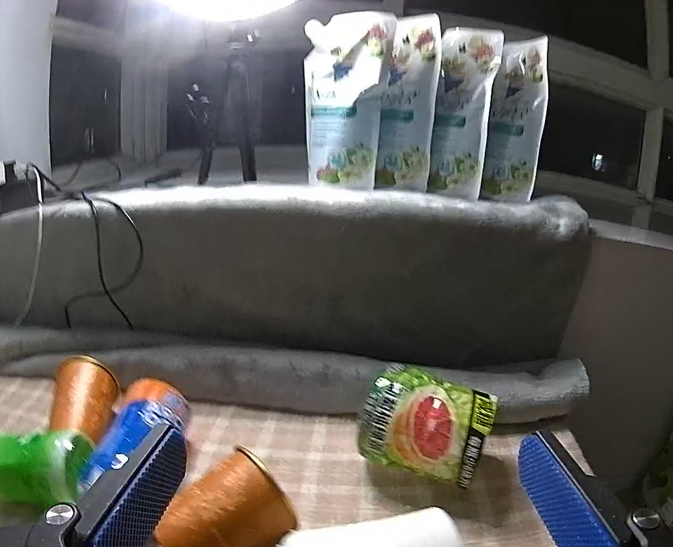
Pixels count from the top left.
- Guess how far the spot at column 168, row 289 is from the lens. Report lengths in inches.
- 16.0 in
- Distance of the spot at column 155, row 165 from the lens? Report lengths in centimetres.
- 110.0 cm
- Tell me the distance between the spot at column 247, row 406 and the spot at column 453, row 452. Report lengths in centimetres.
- 21.9 cm
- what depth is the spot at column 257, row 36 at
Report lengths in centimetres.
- 43.8 cm
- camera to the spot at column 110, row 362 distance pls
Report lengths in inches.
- 15.1 in
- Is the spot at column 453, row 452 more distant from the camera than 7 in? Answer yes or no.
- Yes
